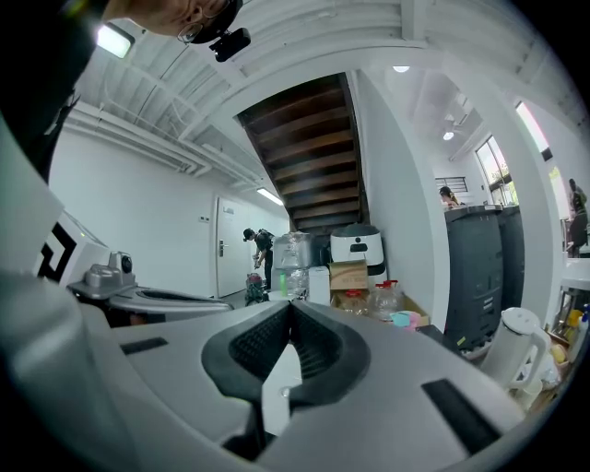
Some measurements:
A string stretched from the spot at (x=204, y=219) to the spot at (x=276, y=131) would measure 1.9 metres.
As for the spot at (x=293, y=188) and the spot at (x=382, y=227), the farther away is the spot at (x=293, y=188).
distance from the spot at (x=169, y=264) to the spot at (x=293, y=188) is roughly 2.2 metres
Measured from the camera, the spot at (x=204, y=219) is 2.3 metres away.
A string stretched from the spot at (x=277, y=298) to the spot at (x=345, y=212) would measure 1.8 metres.
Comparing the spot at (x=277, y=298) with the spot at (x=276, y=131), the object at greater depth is the spot at (x=276, y=131).
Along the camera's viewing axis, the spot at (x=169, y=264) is 1.6 metres out.
